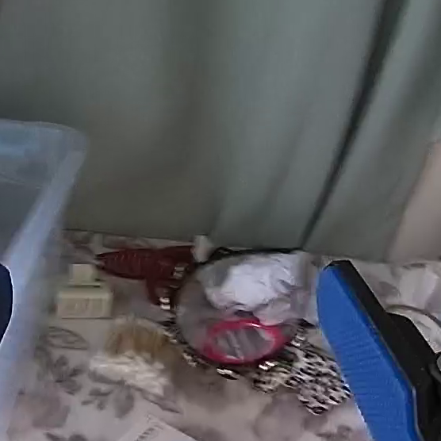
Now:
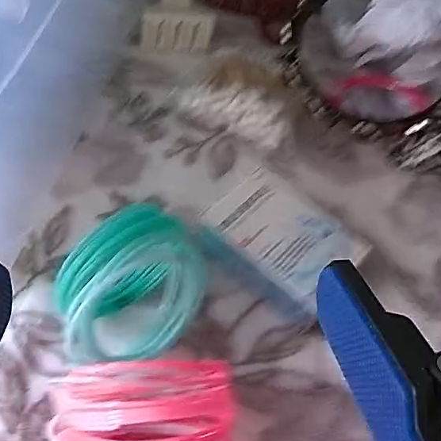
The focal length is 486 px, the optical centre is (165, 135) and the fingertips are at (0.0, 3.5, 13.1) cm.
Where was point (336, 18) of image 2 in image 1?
[207, 281]
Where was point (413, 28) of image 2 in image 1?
[263, 291]
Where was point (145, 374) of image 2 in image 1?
out of view
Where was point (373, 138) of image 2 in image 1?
[235, 376]
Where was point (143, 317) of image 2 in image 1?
out of view
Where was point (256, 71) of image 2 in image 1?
[145, 336]
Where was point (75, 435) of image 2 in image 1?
out of view
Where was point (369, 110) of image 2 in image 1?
[238, 345]
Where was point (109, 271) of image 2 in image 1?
out of view
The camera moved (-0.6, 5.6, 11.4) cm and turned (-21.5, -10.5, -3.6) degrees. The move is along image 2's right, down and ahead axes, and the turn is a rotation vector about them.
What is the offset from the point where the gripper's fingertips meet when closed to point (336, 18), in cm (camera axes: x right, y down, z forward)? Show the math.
Match in image 1: (207, 281)
Lens distortion: too large to triangulate
Depth by eye ≈ 31.3 cm
Right of the camera ≈ 11.8 cm
Down from the camera ≈ -8.0 cm
Offset = (right, down, depth) - fingertips = (11.8, -8.0, 31.3) - (0.0, 3.5, 13.1) = (11.8, -11.5, 18.2) cm
Between the fingers? no
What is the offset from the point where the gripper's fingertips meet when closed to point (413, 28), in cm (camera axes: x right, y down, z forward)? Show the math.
Match in image 1: (263, 291)
Lens distortion: too large to triangulate
Depth by eye ≈ 27.0 cm
Right of the camera ≈ 15.5 cm
Down from the camera ≈ -6.7 cm
Offset = (right, down, depth) - fingertips = (15.5, -6.7, 27.0) - (0.0, 3.5, 13.1) = (15.5, -10.2, 13.9) cm
Between the fingers? no
